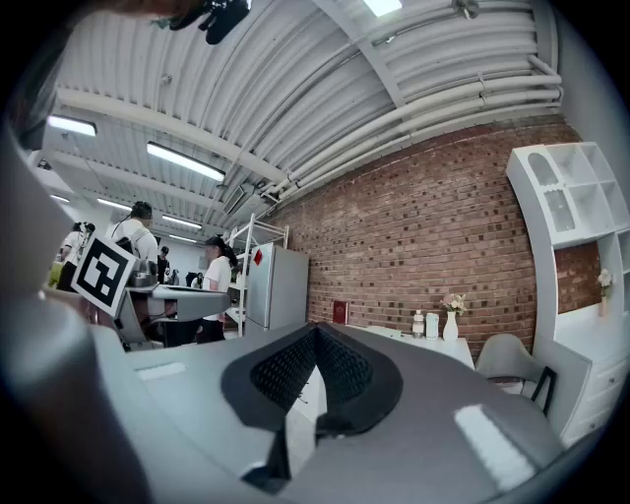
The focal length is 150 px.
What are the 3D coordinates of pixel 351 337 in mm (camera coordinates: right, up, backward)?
(21, -54, -82)

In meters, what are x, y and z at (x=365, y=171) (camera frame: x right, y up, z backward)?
(0.558, 0.902, -1.562)

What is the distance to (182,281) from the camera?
11.527ft

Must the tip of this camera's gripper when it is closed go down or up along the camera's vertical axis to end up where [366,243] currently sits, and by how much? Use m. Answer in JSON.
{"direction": "up", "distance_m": 0.110}

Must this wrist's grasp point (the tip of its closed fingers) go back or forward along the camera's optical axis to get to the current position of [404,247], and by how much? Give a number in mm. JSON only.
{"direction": "forward", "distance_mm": 1038}

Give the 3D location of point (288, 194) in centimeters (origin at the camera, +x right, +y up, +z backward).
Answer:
(-44.2, 85.3, -219.2)

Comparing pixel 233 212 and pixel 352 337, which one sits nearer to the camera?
pixel 352 337

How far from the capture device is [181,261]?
3.57m

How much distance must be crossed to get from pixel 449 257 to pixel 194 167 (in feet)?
9.74

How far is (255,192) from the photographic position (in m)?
2.49

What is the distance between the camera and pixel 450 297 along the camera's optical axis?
0.73 m

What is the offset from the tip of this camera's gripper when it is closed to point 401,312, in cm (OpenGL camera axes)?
(68.0, -45.5, -94.5)

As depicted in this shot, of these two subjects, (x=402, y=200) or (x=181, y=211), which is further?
(x=181, y=211)

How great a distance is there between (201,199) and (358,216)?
359.5cm

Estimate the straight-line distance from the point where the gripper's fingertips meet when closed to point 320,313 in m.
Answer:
1.65

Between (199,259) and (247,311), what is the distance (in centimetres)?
381.0

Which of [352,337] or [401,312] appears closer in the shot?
[352,337]

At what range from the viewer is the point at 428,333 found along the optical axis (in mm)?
782

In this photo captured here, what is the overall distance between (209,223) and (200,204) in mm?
1720

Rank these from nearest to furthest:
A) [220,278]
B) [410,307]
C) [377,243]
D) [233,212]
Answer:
[410,307]
[220,278]
[377,243]
[233,212]

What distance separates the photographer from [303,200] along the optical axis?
2282 mm

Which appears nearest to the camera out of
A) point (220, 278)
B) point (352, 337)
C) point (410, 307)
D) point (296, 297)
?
point (352, 337)

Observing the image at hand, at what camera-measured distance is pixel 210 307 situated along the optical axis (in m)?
0.15

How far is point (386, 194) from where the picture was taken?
1337 mm

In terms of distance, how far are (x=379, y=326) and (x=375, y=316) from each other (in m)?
0.09

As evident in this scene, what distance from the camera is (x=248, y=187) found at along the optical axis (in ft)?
7.96

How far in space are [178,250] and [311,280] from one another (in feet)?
14.81
